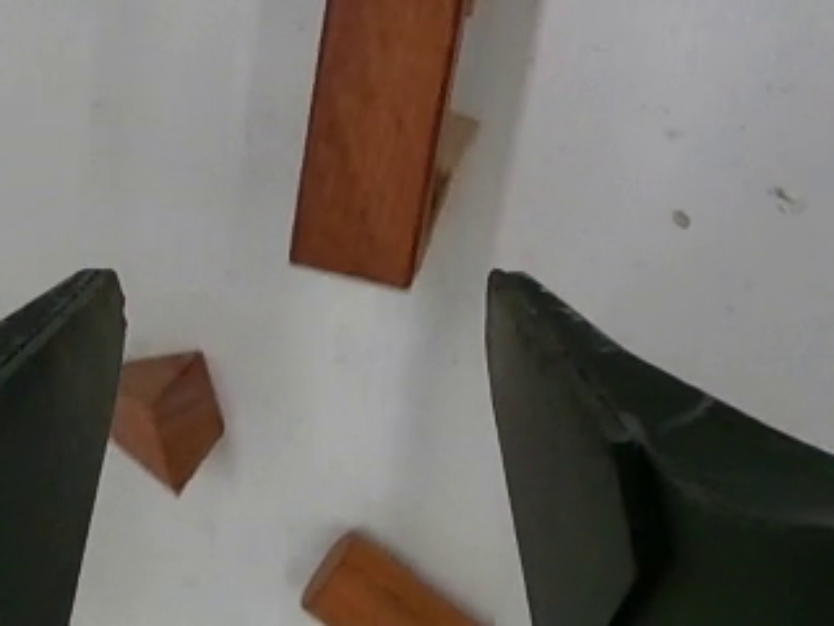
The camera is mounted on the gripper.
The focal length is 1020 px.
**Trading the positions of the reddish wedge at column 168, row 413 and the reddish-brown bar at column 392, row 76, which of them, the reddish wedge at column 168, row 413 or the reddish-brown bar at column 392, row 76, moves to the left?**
the reddish-brown bar

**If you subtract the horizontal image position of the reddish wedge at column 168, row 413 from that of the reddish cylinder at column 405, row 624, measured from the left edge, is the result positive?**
yes

